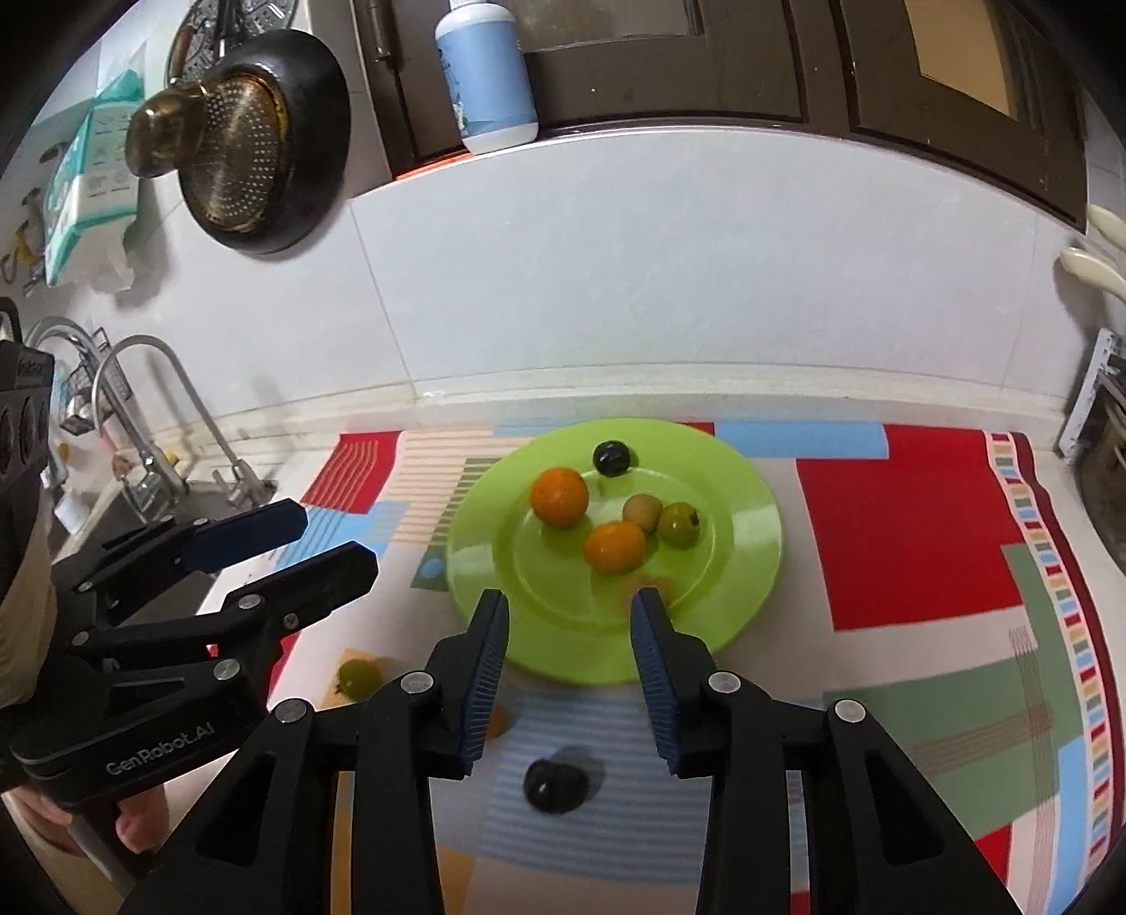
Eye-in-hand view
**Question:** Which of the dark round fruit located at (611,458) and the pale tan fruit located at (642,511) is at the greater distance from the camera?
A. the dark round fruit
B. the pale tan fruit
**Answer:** A.

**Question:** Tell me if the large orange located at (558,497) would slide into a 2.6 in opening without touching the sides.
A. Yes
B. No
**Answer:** A.

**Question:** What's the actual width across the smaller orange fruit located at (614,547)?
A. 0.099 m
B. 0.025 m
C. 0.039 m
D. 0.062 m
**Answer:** C.

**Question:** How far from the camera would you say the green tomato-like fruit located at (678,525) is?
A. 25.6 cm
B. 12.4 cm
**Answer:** A.

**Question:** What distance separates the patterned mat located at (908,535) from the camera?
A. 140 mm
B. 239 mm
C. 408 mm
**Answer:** B.

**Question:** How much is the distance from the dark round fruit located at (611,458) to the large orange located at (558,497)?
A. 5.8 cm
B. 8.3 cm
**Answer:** A.

